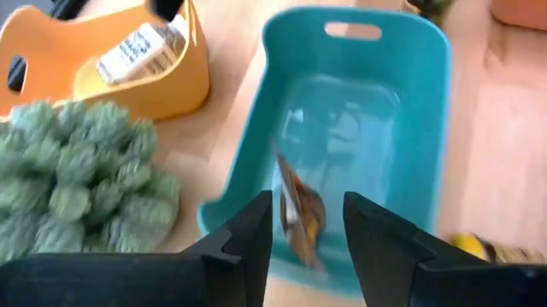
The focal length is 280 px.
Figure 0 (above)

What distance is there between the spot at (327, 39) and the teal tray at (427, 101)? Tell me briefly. About 4.0 inches.
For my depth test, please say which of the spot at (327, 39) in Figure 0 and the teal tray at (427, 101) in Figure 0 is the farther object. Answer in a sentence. The spot at (327, 39) in Figure 0 is further away.
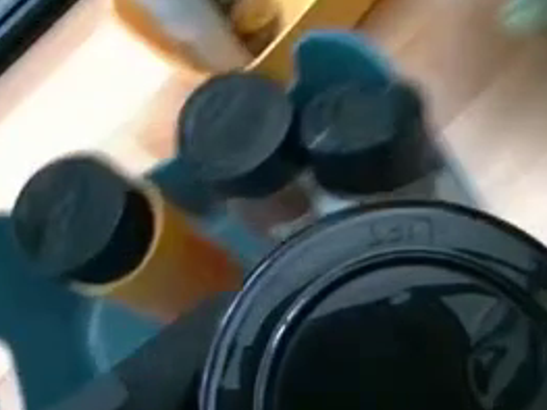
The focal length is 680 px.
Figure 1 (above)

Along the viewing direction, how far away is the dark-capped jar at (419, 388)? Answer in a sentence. I'd say 2.6 inches.
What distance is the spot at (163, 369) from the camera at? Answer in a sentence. The depth is 3.0 inches.
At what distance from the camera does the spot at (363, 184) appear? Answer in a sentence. Its depth is about 8.5 inches.
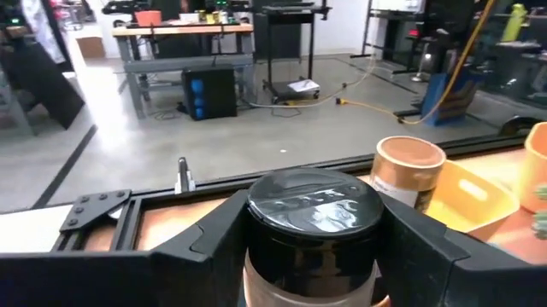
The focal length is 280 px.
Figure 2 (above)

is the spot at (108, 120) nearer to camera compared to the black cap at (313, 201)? nope
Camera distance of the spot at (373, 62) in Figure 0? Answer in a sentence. The depth is 10.1 inches.
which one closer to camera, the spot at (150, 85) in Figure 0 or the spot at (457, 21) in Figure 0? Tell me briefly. Looks like the spot at (150, 85) in Figure 0.
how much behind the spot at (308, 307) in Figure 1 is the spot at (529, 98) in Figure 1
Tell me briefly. Approximately 9.8 inches.
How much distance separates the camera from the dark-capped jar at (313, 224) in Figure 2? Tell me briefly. Roughly 3.1 inches from the viewpoint.
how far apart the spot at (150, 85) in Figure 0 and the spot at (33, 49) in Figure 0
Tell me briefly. Estimated: 6.7 inches.
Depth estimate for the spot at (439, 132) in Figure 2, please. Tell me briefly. Roughly 104.0 inches.
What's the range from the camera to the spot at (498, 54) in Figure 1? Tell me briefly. Close to 13.0 inches.
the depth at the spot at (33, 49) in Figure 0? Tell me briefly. Around 11.6 inches.
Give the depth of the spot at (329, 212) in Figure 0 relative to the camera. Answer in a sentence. That's 9.7 inches.
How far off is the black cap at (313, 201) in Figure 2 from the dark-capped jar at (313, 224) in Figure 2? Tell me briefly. Roughly 0.5 inches in a straight line.
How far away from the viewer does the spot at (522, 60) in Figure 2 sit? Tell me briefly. Close to 71.1 inches.
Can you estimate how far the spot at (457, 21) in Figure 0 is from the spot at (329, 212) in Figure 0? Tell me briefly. About 9.7 inches apart.
